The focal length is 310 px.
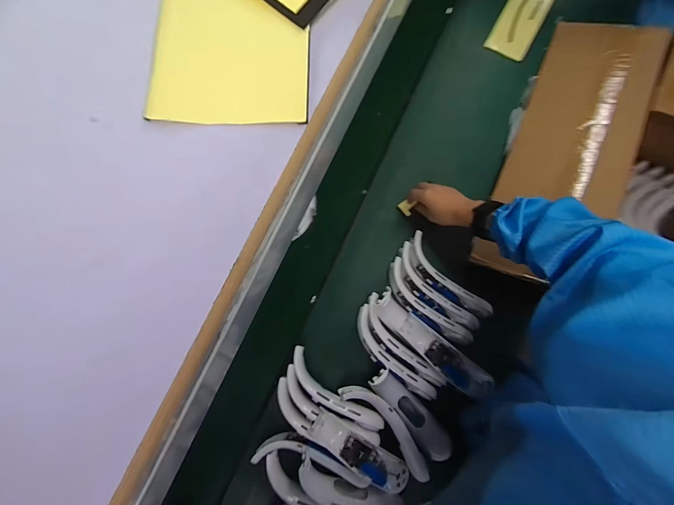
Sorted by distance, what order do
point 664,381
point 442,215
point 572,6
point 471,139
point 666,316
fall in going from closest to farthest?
point 664,381 → point 666,316 → point 442,215 → point 471,139 → point 572,6

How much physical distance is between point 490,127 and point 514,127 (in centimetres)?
4.7

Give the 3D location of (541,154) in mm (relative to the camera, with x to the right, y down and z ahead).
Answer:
(393, -189, 590)

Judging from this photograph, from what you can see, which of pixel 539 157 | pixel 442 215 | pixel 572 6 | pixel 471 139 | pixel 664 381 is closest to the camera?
pixel 664 381

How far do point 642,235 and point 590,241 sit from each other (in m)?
0.04

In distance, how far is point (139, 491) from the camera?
0.15 metres

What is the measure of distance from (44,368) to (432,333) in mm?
487

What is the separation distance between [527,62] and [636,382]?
2.485 ft

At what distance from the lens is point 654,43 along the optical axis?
594 mm

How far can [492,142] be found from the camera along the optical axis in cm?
66.1

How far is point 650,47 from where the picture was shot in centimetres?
59.5

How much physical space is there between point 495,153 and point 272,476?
741 millimetres

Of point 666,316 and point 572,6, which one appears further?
point 572,6

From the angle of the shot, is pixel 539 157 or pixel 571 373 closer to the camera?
pixel 571 373

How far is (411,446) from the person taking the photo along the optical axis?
1.667 ft

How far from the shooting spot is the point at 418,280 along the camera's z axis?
0.56 m

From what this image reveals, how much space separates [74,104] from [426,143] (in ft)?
2.14

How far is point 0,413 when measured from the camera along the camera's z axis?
20.5 cm

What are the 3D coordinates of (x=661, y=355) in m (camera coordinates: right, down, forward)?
(0.198, 0.063, 0.187)

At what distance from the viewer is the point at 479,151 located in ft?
2.22

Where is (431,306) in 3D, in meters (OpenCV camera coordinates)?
(0.170, 0.096, 0.552)

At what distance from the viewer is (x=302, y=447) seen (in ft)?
1.65

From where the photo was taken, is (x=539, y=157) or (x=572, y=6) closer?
(x=539, y=157)
